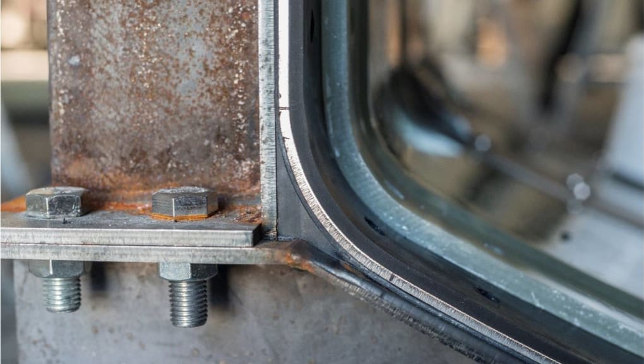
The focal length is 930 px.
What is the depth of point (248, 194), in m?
0.320
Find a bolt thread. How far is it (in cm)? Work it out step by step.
Pixel: (189, 303)
Endpoints: (187, 327), (190, 280)
Span in pixels = sqrt((190 - 187)^2 + (327 - 280)^2) = 47 px
Real span ≈ 1.5 cm
Distance = focal length * real span / span in pixels = 930 * 1.5 / 47 = 29.7 cm
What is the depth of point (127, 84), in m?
0.318
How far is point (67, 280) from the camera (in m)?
0.313
